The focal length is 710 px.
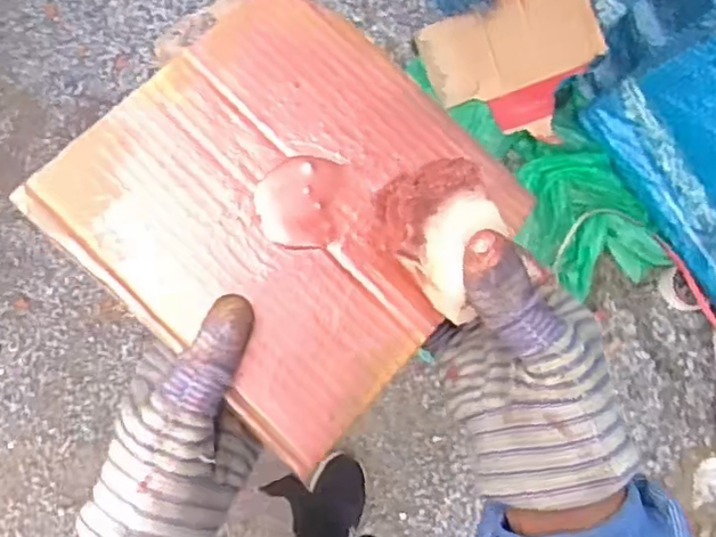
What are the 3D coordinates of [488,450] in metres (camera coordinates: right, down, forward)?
(0.055, 0.078, 0.320)

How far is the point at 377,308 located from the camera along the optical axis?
1.104 feet

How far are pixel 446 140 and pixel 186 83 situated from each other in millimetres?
132

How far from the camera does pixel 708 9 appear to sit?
105.5 centimetres

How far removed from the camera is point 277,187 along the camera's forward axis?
33.4cm

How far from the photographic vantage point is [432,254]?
0.295m

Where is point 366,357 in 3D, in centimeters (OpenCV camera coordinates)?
(0.3, 4.0, 33.3)

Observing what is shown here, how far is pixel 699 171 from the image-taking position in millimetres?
1135

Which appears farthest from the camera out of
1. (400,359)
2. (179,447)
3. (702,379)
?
(702,379)

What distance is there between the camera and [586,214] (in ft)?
3.944

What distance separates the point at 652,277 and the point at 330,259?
1.063 meters

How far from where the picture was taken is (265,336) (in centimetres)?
32.3

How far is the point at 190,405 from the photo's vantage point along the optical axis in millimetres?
289

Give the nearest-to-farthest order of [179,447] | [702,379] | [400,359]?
[179,447] → [400,359] → [702,379]

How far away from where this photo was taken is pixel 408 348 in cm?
33.8

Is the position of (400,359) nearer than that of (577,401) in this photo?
No

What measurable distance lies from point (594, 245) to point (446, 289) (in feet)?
3.145

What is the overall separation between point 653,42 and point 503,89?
236mm

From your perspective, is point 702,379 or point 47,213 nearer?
point 47,213

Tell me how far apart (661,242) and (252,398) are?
42.66 inches

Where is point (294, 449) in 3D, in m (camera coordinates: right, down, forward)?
(-0.029, 0.079, 0.317)

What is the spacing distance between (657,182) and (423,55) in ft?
1.470
